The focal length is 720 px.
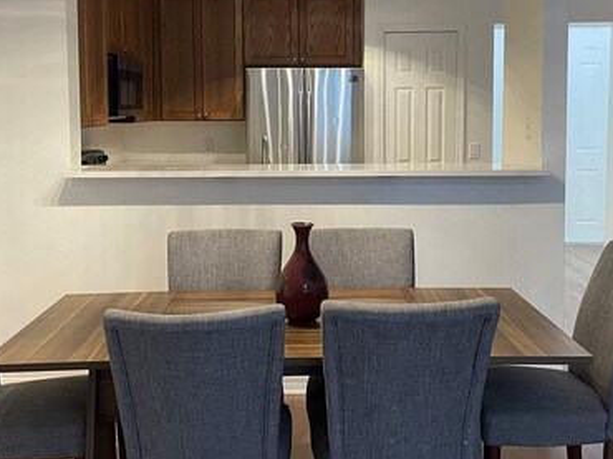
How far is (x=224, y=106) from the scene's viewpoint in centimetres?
552

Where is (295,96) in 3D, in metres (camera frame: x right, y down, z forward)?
(-0.08, -0.98, 5.22)

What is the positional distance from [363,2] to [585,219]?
351cm

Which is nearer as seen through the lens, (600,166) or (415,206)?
(415,206)

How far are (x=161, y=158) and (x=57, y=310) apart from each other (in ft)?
11.4

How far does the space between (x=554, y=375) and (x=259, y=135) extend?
3.24m

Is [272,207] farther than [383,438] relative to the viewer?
Yes

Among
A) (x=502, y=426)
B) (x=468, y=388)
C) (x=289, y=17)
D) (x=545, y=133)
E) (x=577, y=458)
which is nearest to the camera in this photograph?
(x=468, y=388)

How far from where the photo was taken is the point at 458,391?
1.88 metres

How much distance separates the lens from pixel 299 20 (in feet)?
17.6

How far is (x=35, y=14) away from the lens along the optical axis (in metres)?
3.30

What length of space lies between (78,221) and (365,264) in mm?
1477

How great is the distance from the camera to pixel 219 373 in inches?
70.4

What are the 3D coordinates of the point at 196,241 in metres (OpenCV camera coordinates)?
(-0.43, 0.04, 2.83)

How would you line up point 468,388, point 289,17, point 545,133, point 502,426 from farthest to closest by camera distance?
point 289,17 → point 545,133 → point 502,426 → point 468,388

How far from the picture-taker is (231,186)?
3.46 metres

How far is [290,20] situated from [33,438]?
12.9 ft

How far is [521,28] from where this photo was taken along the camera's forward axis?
368 centimetres

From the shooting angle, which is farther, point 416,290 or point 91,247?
point 91,247

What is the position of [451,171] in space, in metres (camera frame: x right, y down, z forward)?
(0.69, -0.28, 3.39)

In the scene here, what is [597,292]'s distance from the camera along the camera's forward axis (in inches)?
100

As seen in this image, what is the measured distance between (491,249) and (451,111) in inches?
74.3

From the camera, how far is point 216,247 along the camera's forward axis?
2.83 metres
